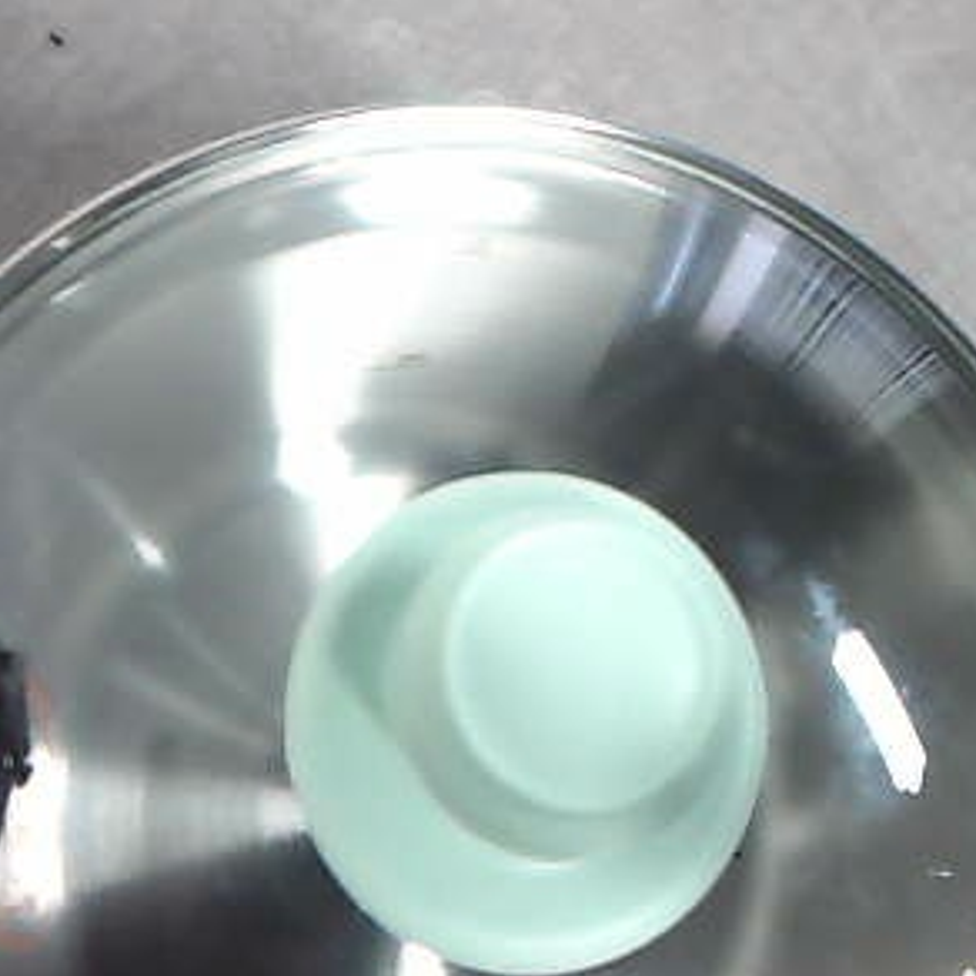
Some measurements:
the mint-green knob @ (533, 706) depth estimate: 13.3 cm
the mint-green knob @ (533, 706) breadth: 4.7 cm
